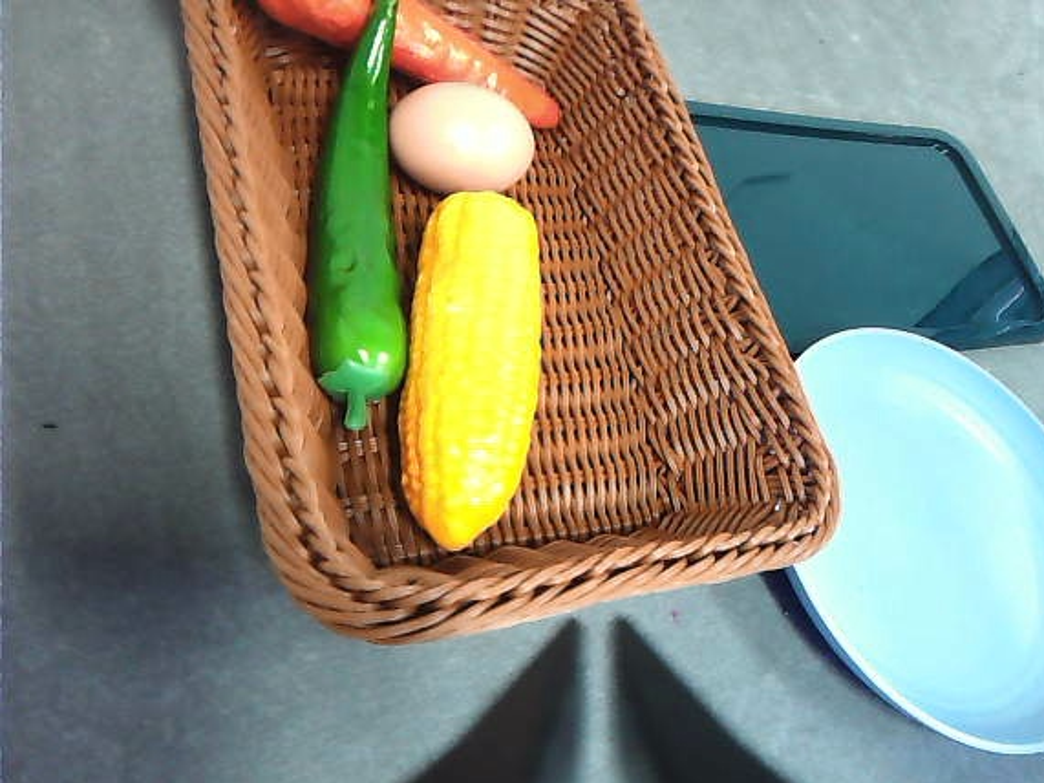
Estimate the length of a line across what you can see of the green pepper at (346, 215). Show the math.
True size ~ 2.8 cm
Opposite edges: (316, 216), (393, 214)
Size in pixels = sqrt((393 - 316)**2 + (216 - 214)**2) = 77 px
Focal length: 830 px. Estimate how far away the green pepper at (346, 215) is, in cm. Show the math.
Distance from the camera = focal length * true size / size in pixels = 830 * 2.8 / 77 = 30.2 cm
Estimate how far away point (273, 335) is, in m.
0.239
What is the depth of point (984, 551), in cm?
41.4
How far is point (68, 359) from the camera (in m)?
0.278
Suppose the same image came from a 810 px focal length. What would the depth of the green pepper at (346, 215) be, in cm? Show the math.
Distance from the camera = focal length * true size / size in pixels = 810 * 2.8 / 77 = 29.5 cm
